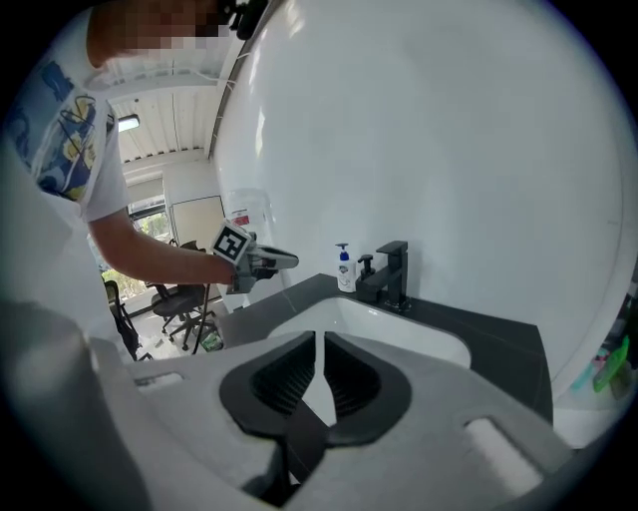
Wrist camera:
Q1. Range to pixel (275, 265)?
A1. About 13.1 in from the camera.

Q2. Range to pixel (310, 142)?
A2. About 20.5 in from the camera.

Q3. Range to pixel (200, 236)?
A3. About 87.1 in from the camera.

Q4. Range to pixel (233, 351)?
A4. About 2.7 in from the camera.

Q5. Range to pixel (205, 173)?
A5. About 87.8 in from the camera.

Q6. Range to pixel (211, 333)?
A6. About 44.7 in from the camera.

